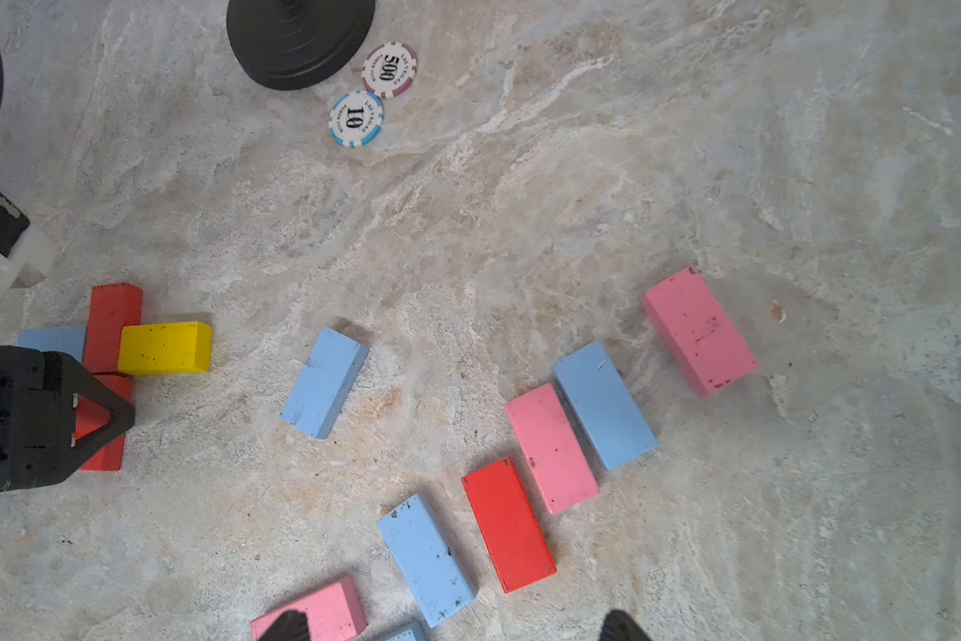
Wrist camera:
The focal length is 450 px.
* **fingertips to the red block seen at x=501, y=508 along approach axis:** 12 cm.
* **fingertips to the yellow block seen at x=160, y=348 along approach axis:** 22 cm.
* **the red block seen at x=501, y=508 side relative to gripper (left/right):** Right.
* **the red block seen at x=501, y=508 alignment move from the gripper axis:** 3 cm right, 8 cm down.
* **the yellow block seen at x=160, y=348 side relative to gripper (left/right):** Left.
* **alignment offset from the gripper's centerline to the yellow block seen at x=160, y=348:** 20 cm left, 4 cm down.
